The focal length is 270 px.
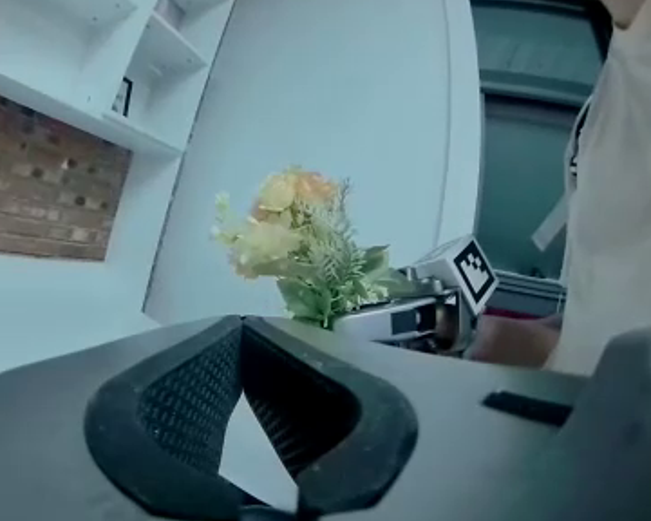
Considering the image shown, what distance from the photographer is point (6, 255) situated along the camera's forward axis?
0.429 metres

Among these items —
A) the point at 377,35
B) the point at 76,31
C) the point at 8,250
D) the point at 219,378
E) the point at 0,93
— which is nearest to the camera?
the point at 219,378

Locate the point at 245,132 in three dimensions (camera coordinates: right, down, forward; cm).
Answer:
(-30.8, -51.3, 99.0)

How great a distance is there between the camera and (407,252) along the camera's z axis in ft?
2.877

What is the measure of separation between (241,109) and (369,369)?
1.176 metres

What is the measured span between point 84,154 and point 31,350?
62.3cm

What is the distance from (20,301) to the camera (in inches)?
16.29

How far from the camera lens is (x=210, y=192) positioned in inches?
40.44

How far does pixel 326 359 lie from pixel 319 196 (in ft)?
0.506

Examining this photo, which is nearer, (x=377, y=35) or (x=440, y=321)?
(x=440, y=321)

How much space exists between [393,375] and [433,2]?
1320mm

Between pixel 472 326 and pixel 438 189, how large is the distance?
0.667 meters

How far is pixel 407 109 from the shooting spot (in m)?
0.860

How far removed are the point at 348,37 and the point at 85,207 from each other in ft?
3.952

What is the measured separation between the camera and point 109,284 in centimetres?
74.2

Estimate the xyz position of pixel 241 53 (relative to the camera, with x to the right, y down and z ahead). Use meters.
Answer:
(-0.339, -0.958, 0.992)

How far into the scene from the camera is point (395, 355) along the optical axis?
0.095 m

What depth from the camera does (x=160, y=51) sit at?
0.563 meters

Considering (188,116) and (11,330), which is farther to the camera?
(188,116)

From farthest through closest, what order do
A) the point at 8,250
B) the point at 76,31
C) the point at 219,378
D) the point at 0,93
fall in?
the point at 8,250, the point at 76,31, the point at 0,93, the point at 219,378

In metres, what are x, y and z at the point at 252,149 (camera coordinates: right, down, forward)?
(-0.273, -0.433, 0.986)

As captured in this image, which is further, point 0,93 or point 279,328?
point 0,93

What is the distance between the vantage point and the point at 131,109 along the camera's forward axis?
640mm
